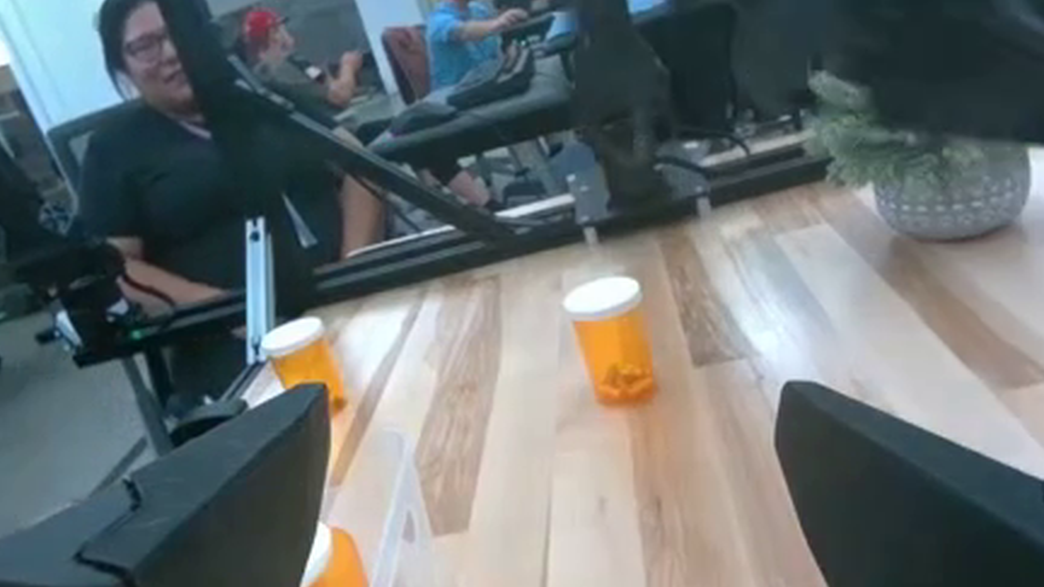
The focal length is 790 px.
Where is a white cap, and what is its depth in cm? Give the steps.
Location: (605, 298)
Opposite edges: (565, 311), (638, 287)
Apparent size = sqrt((638 - 565)^2 + (311 - 287)^2) = 77 px
True size: about 4.4 cm
Distance from the camera = focal length * true size / apparent size = 790 * 4.4 / 77 = 45.1 cm
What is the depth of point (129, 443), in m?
2.77
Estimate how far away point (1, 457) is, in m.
2.99
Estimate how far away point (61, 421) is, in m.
3.16
